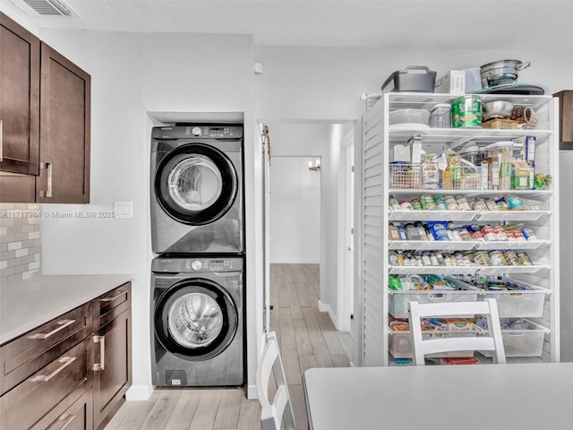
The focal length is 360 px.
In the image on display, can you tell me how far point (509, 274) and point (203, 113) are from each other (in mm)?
2549

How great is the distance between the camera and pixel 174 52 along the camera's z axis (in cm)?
249

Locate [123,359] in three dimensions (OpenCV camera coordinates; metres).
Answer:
(-1.06, 0.94, 2.38)

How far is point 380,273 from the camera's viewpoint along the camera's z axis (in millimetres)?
2354

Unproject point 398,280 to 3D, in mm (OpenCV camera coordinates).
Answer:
(739, 433, 2398)

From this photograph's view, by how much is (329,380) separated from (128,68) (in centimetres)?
233

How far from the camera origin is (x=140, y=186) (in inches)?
99.0

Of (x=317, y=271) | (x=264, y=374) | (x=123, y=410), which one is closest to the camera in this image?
(x=264, y=374)

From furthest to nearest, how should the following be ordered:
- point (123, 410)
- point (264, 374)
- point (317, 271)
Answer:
point (317, 271) > point (123, 410) > point (264, 374)

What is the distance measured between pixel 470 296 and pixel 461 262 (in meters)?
0.24

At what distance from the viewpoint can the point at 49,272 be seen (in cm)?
248

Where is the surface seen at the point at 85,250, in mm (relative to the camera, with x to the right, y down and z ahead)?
(-1375, 242, 2496)

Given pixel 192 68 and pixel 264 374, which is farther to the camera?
pixel 192 68

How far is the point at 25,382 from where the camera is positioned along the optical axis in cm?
145

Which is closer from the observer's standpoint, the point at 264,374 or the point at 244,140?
the point at 264,374

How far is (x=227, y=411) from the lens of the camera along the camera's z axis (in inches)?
93.7

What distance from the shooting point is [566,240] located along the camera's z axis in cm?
257

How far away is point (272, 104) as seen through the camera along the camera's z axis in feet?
9.15

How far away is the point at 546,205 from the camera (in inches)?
94.4

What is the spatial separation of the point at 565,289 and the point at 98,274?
129 inches

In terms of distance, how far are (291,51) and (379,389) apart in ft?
7.89

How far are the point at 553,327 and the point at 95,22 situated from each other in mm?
3554
